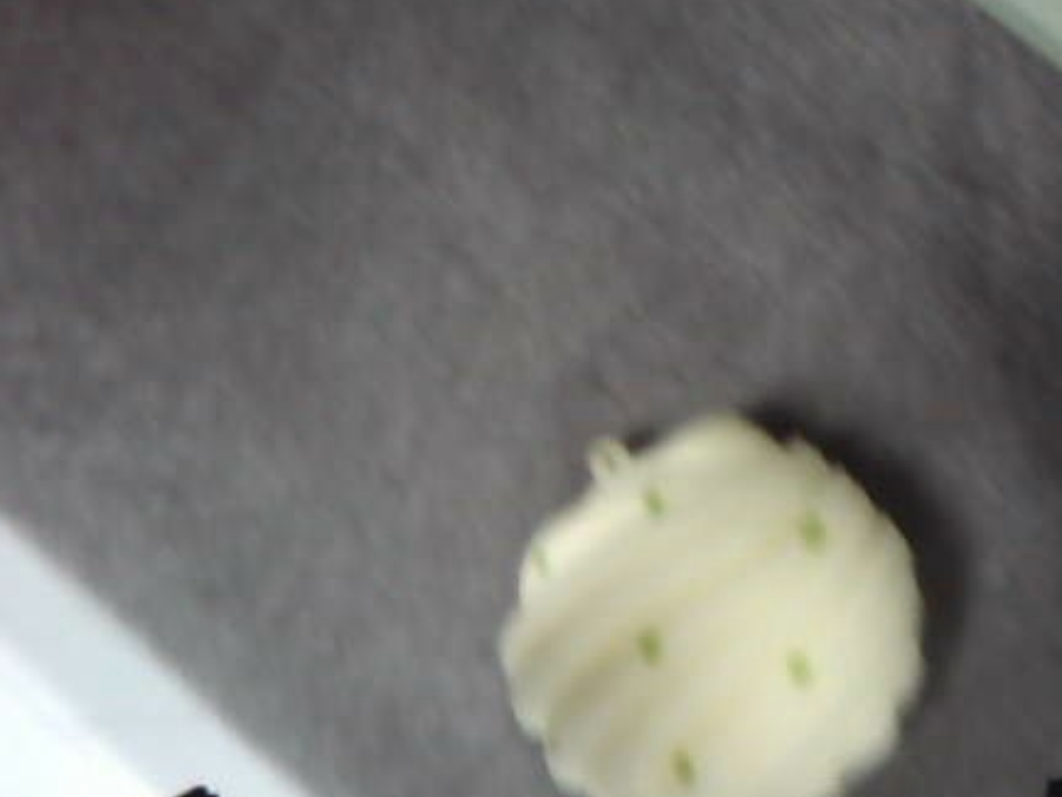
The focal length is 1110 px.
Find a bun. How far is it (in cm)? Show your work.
Position in the image: (714, 628)
Endpoints: (521, 563), (910, 704)
Apparent size = √((910 − 521)² + (704 − 563)²) = 414 px
Real size ≈ 5.6 cm
Distance = focal length × real size ÷ apparent size = 1110 × 5.6 ÷ 414 = 15.0 cm
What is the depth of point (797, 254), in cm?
16.2
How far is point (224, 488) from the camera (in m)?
0.182
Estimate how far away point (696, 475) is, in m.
0.150
